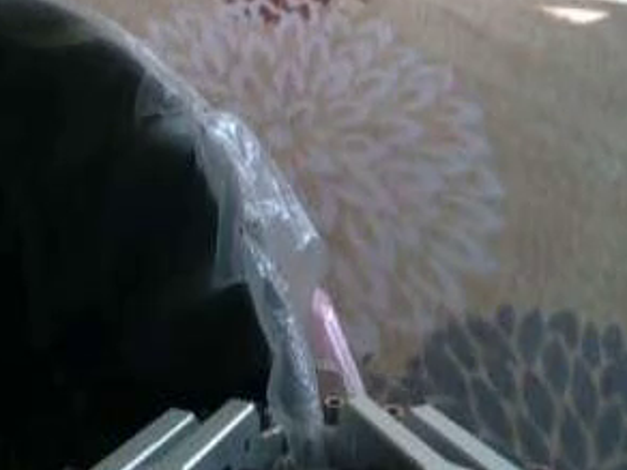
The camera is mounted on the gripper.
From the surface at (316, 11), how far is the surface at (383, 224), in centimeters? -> 37.6cm
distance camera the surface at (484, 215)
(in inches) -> 34.1in
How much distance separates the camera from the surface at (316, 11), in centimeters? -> 110.7cm
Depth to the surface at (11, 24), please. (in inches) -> 7.8in
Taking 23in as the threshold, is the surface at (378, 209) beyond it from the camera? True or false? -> true
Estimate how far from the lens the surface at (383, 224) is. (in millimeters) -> 842mm
